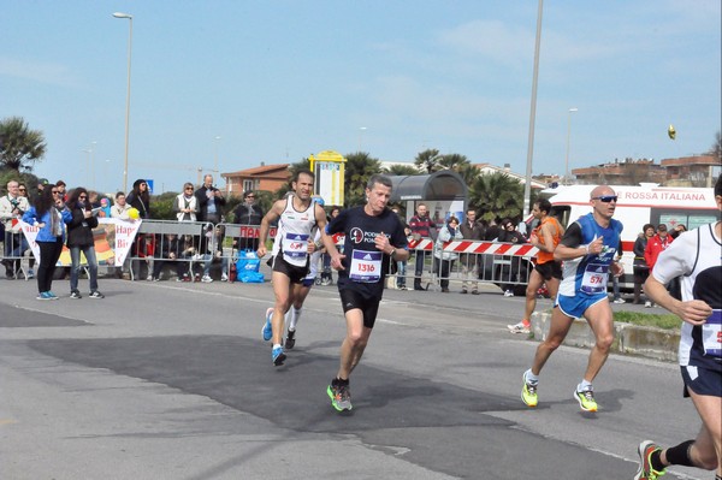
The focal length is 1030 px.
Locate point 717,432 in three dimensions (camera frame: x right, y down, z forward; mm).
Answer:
(1765, 952, 5086)

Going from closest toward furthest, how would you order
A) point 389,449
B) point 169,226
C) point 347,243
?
point 389,449 → point 347,243 → point 169,226

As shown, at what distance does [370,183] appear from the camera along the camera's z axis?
8758 mm

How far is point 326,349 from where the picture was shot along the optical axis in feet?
40.2

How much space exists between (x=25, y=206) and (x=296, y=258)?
1340 cm

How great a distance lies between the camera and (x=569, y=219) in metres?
28.0

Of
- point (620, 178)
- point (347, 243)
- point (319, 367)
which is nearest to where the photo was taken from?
point (347, 243)

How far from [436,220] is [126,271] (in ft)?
42.4

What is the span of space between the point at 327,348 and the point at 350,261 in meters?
4.03

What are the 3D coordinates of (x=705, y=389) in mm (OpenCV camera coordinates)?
(1742, 754, 5195)

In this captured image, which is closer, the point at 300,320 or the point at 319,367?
the point at 319,367

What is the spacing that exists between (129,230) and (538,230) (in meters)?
11.3

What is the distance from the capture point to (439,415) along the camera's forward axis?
8258 millimetres

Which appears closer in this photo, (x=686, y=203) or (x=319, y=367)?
(x=319, y=367)

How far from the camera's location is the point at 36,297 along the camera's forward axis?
17.6 m

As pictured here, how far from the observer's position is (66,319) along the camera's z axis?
46.9ft

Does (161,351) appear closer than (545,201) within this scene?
Yes

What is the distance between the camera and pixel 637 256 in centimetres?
2431

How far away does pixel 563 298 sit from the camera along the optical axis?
29.1 ft

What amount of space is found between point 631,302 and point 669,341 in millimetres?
12599

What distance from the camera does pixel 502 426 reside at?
7.99 m

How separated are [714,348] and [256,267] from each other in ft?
64.2

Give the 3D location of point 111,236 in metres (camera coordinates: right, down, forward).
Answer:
(-5.53, -0.08, 22.77)
